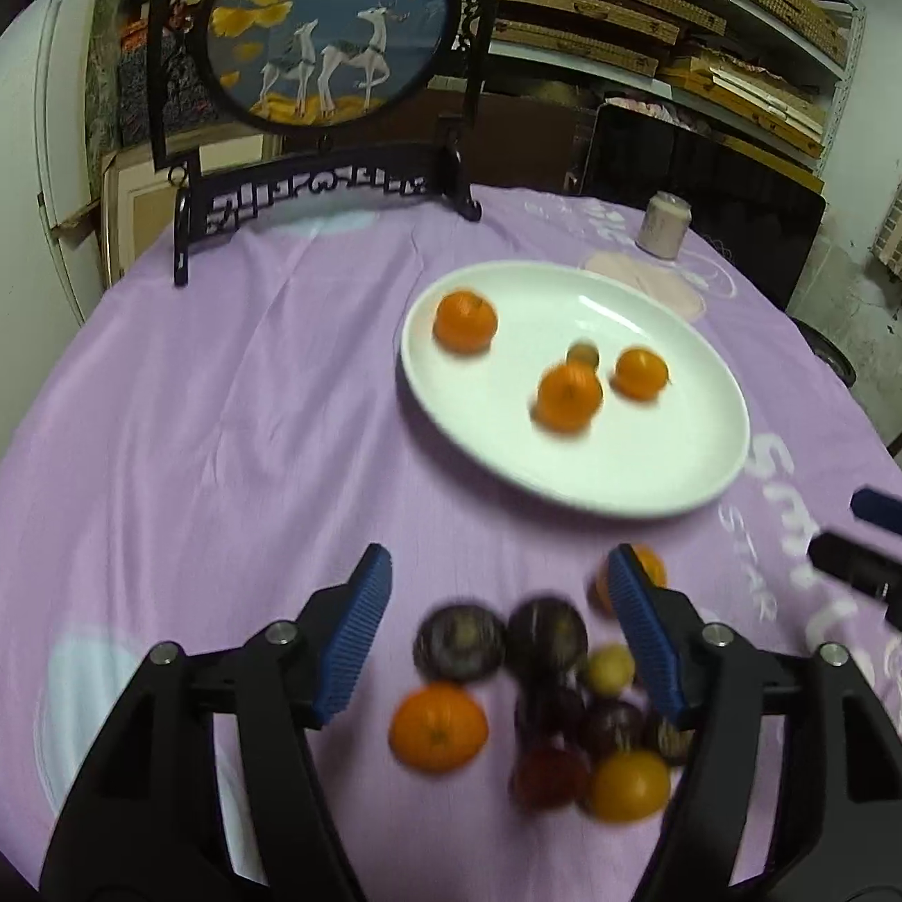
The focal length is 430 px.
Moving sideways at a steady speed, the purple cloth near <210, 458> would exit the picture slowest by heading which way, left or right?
right
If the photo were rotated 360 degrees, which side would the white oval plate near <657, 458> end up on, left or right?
right
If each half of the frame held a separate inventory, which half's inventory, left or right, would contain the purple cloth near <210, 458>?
left
